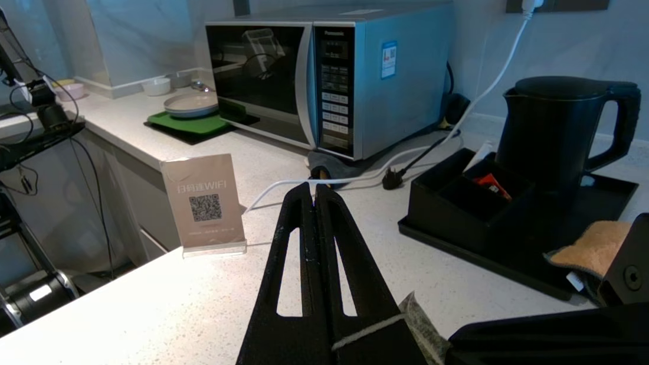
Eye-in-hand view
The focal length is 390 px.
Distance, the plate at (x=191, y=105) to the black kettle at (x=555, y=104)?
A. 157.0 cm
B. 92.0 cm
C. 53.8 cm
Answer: B
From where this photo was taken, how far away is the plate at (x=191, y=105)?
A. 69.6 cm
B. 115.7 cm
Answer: B
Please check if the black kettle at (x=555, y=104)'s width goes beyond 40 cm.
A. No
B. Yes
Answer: A
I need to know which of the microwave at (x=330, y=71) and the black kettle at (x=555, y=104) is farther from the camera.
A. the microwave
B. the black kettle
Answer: A
